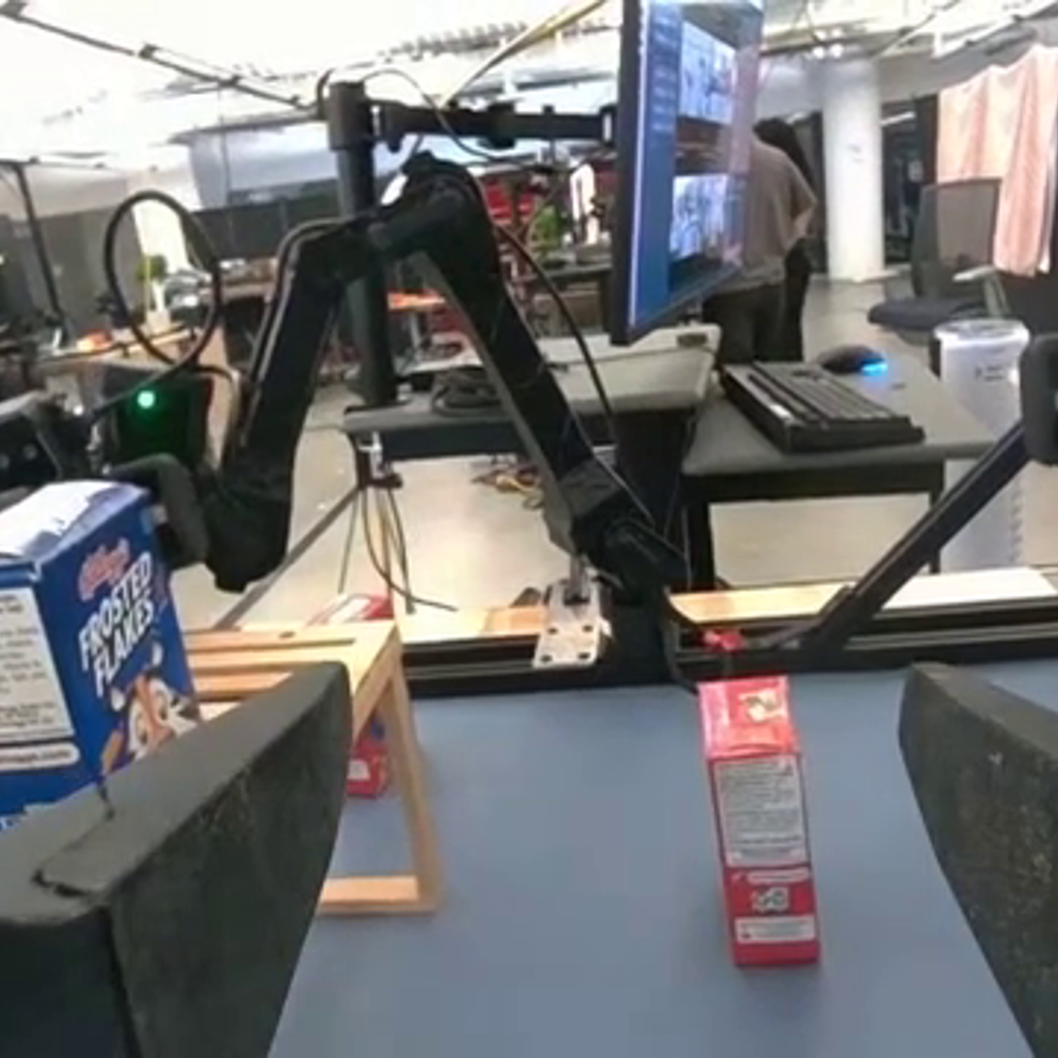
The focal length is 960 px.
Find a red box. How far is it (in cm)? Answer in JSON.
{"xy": [753, 750], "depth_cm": 41.5}
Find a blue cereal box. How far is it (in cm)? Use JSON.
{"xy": [27, 606], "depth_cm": 23.1}
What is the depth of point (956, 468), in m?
1.037
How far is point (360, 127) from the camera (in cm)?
112.3
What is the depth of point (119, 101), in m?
4.749
